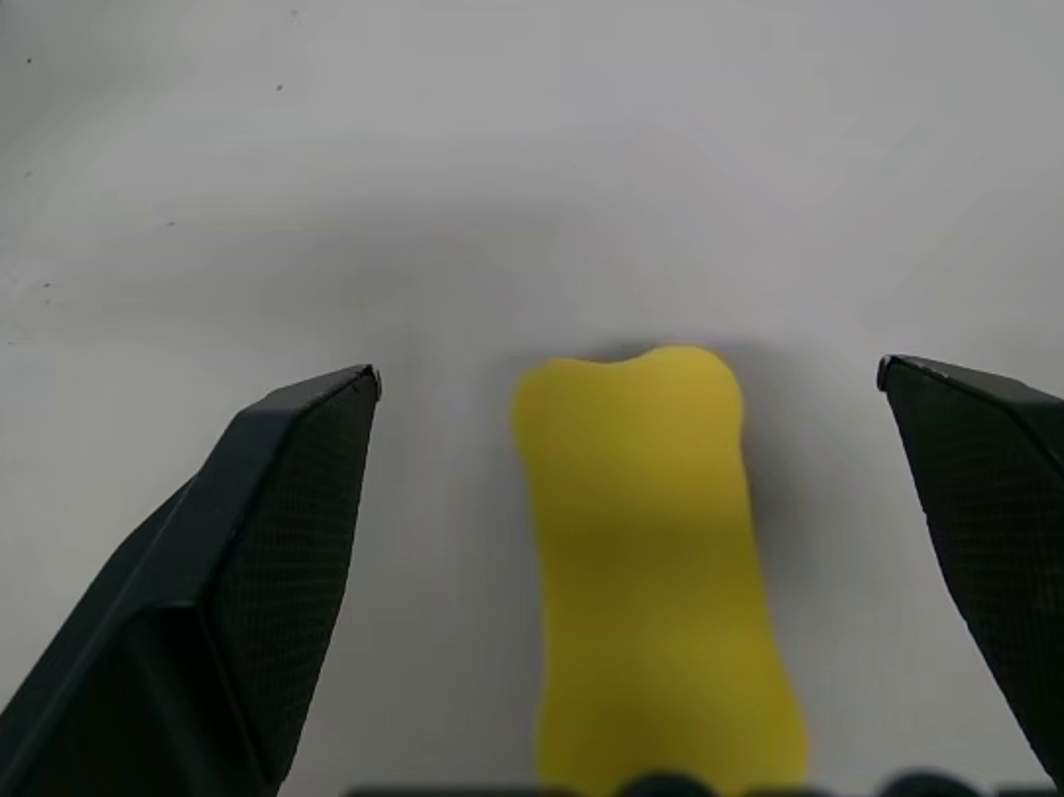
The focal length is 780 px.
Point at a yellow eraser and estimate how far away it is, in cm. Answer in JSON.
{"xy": [659, 561], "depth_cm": 10.3}
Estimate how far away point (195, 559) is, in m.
0.060
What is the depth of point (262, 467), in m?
0.069
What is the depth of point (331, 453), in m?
0.085
